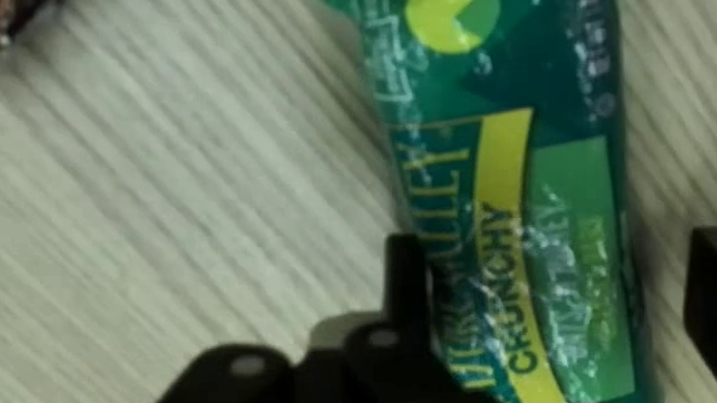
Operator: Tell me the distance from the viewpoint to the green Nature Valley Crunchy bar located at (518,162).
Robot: About 14.8 cm.
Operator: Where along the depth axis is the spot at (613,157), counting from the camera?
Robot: About 15.0 cm.
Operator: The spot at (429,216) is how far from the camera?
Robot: About 15.5 cm.
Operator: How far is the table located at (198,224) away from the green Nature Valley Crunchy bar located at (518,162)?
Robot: About 6.7 cm.
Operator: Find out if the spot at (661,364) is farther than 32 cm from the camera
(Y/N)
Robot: N.
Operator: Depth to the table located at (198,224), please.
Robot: About 17.8 cm.
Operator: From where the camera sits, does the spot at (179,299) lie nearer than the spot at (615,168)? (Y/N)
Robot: N.
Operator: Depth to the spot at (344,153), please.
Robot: About 17.0 cm.
